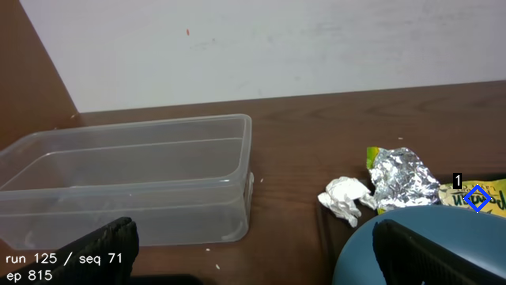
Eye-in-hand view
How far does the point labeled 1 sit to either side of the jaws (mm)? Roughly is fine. right: 213
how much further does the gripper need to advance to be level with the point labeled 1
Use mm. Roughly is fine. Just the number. 125
